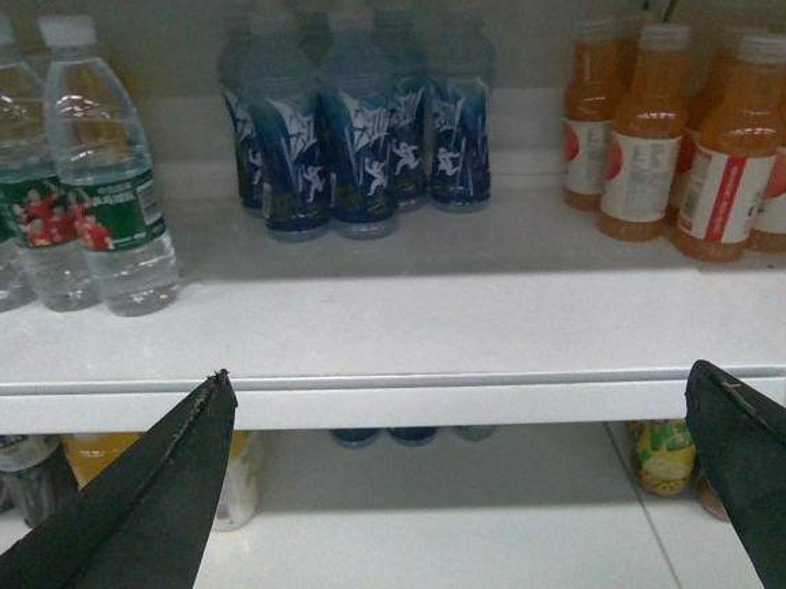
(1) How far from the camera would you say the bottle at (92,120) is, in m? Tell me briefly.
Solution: 0.375 m.
